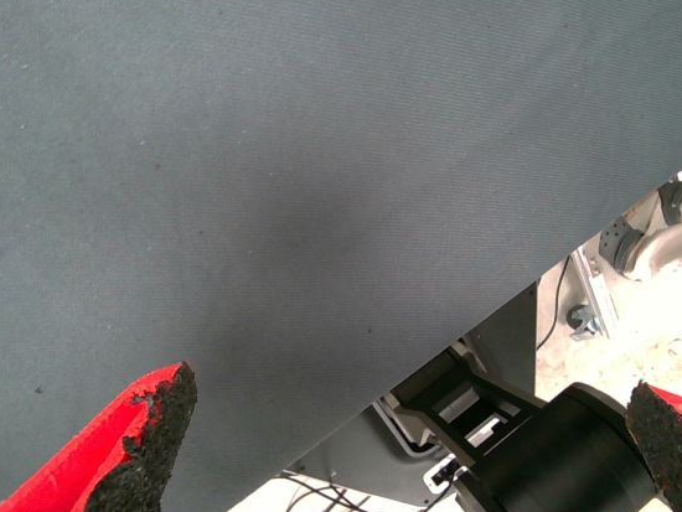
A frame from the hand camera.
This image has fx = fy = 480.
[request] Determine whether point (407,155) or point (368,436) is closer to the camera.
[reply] point (407,155)
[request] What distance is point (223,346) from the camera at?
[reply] 0.165 m
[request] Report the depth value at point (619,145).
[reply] 0.192 m
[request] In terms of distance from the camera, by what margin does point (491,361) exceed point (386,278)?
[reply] 0.670 m
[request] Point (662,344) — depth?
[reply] 1.323 m
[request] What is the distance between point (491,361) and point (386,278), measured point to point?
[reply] 0.740 m
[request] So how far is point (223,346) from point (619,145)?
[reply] 0.174 m
